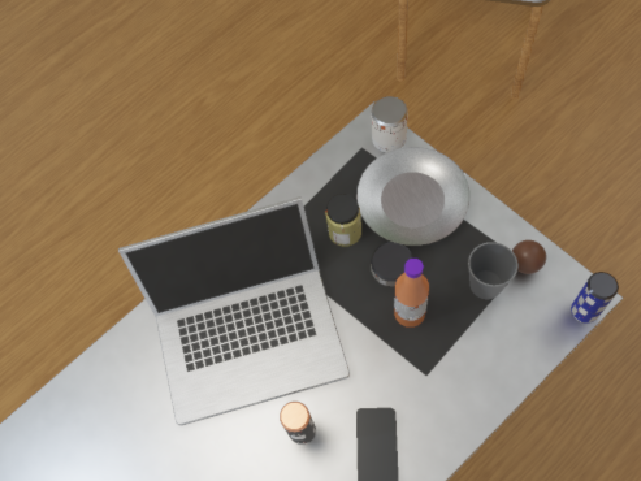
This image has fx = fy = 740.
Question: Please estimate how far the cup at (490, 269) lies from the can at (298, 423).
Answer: Around 0.50m.

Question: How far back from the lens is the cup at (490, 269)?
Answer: Around 1.48m.

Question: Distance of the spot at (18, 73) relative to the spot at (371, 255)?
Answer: Around 1.82m.

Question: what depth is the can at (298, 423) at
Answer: Around 1.26m.

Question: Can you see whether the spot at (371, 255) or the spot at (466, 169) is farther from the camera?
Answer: The spot at (466, 169).

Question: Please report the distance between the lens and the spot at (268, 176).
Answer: Around 2.44m.

